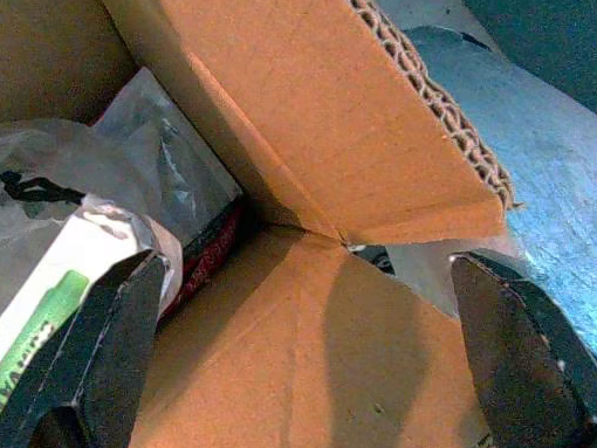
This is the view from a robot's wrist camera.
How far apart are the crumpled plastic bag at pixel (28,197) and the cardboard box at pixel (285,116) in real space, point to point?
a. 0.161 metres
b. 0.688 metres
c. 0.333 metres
a. 0.161 metres

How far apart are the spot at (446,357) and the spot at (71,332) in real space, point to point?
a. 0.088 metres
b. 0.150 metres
a. 0.088 metres

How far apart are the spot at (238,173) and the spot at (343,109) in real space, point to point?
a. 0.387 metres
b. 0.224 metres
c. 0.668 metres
b. 0.224 metres

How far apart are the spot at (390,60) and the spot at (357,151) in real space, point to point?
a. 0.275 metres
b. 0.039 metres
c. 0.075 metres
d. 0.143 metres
b. 0.039 metres

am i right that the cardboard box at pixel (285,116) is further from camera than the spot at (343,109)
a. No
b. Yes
b. Yes

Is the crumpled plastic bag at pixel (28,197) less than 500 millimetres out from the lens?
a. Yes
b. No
a. Yes

